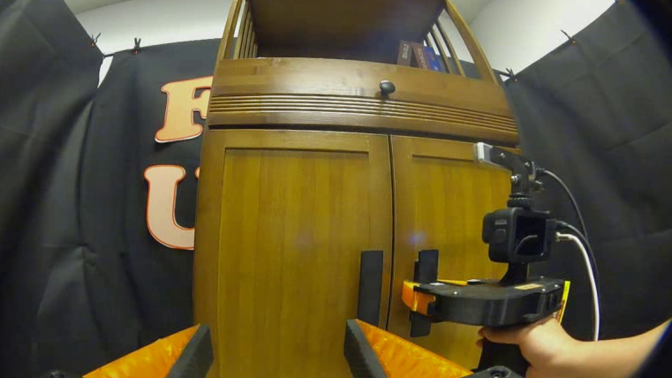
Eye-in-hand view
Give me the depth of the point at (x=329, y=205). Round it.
The camera is 40 cm from the point at (x=329, y=205).

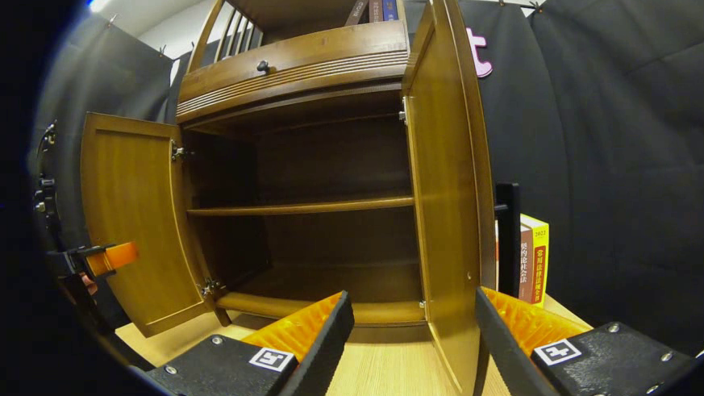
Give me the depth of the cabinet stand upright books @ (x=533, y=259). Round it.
The camera is 45 cm from the cabinet stand upright books @ (x=533, y=259).

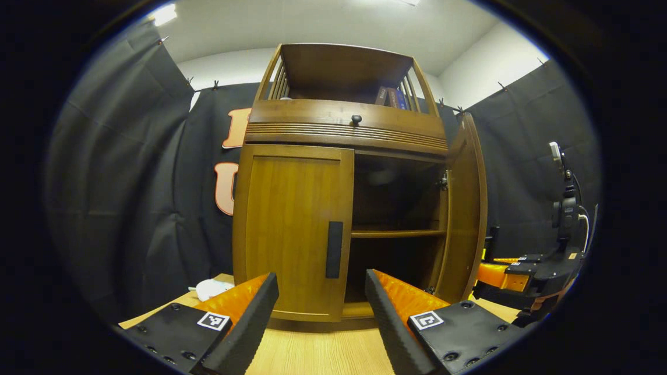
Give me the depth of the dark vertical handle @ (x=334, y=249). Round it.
The camera is 37 cm from the dark vertical handle @ (x=334, y=249).

